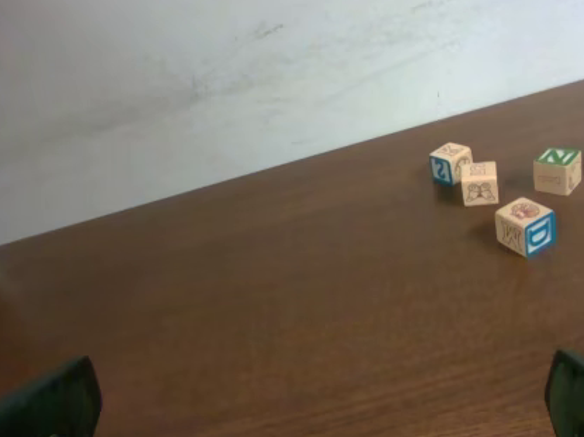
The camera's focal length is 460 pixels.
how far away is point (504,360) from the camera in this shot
270 millimetres
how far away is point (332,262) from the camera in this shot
409 millimetres
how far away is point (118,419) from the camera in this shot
336 millimetres
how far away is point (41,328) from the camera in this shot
473 millimetres
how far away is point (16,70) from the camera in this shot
568 millimetres
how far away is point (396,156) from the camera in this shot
545 millimetres
